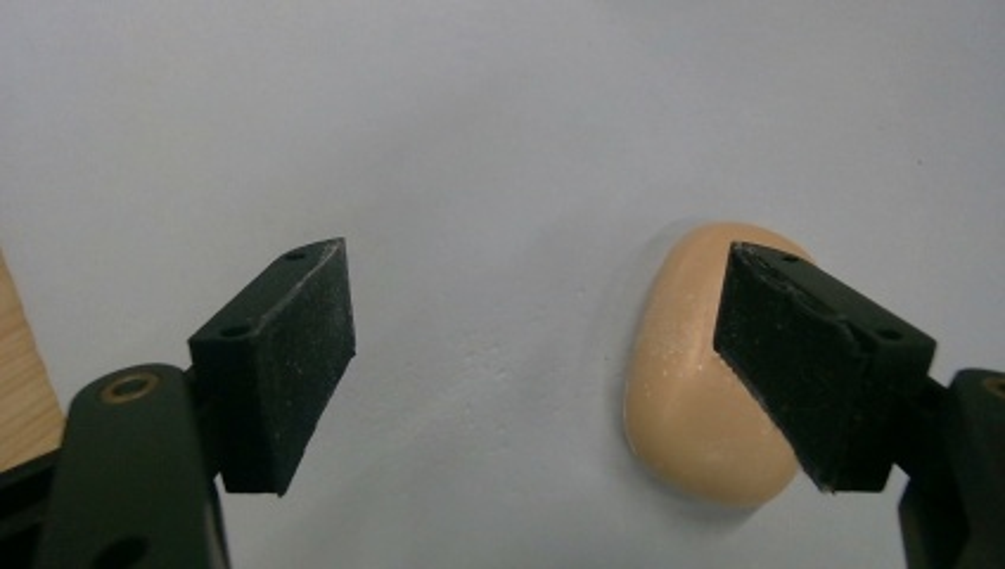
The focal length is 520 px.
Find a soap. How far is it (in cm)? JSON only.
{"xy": [707, 439], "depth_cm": 14.8}
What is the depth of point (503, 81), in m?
0.222
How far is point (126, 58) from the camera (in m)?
0.222
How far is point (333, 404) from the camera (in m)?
0.170
